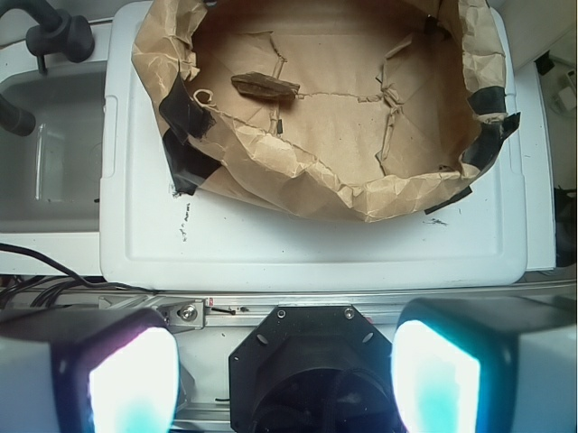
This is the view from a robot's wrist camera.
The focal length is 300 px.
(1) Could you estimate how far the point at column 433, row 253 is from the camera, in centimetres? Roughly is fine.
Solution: About 26 cm
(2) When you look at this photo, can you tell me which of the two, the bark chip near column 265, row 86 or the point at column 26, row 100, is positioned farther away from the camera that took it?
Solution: The point at column 26, row 100
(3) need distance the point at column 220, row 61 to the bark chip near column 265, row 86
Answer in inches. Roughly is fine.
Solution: About 2 in
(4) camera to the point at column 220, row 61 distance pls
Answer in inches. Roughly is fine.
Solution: About 10 in
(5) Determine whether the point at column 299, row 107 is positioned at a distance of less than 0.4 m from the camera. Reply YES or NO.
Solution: YES
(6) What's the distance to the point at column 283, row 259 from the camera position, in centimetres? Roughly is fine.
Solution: About 26 cm
